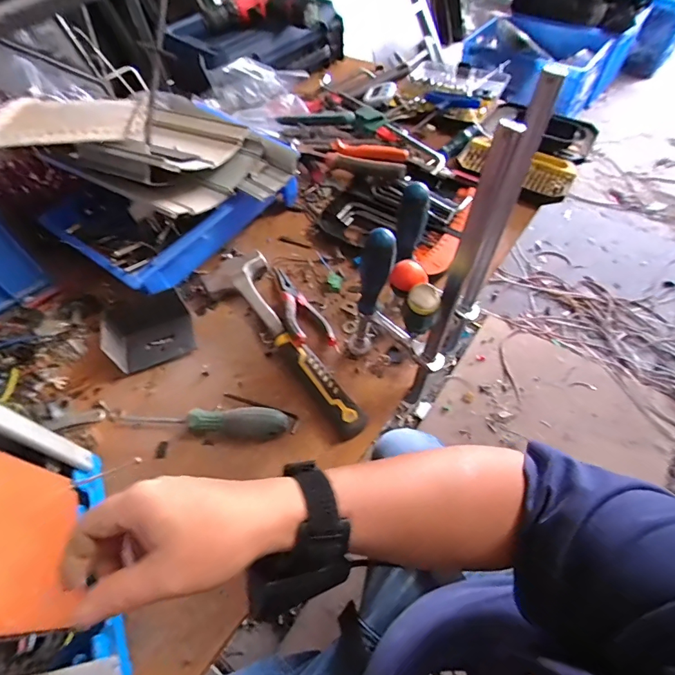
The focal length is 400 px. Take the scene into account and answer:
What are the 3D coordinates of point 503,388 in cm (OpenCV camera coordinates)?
(47.5, 14.7, 115.3)

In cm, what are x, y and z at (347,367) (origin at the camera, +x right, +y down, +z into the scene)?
(1.2, 3.7, 50.2)

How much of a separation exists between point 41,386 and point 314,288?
0.364 m

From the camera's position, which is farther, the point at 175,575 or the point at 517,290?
the point at 517,290

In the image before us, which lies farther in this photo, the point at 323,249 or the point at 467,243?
the point at 323,249

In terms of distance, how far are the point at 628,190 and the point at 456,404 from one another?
1.150 meters

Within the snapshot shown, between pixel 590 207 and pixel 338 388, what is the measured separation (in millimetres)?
1509

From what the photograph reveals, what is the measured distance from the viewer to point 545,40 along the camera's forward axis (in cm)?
159.9

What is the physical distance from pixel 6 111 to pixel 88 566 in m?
0.512

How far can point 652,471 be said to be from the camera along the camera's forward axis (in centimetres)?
101.2

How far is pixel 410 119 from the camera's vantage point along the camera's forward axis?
0.730 m

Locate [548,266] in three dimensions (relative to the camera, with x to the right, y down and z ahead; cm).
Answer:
(72.3, -24.4, 137.9)

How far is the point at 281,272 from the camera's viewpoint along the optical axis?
580 mm

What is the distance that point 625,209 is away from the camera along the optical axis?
1501 millimetres

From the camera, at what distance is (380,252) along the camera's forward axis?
1.216ft

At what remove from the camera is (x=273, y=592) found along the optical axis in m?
0.265

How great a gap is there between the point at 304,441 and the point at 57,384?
31.8cm

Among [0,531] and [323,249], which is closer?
[0,531]

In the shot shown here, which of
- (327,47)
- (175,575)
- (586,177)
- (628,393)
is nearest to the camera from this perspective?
(175,575)

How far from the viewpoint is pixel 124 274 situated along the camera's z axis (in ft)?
1.580

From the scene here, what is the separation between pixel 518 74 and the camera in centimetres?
178.3

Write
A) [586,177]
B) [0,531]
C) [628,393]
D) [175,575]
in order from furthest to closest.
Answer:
[586,177] → [628,393] → [0,531] → [175,575]

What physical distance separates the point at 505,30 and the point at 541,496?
6.687ft
